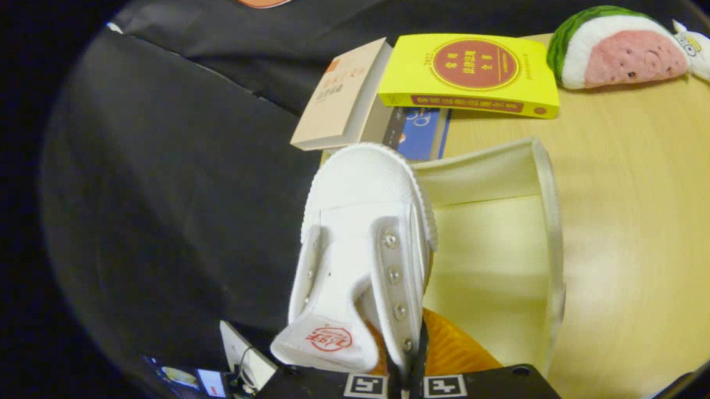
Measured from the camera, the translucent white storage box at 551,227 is 118 mm away.
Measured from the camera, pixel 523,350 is 189 mm away.
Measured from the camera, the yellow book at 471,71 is 292 mm away.
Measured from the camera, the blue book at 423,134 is 364 mm away.
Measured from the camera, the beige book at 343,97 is 415 mm away.
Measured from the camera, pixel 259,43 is 563 mm away.
